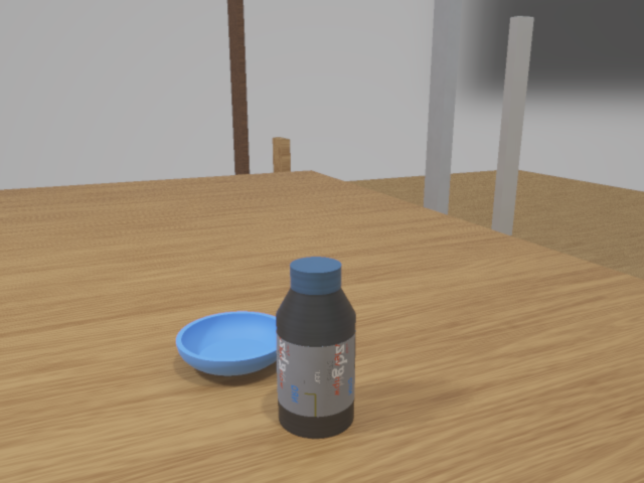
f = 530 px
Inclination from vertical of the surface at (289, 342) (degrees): 1
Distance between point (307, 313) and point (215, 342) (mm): 151
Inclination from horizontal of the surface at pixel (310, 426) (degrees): 90
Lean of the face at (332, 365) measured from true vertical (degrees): 0
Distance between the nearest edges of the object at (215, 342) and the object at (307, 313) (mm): 28
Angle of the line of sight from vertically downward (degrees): 74
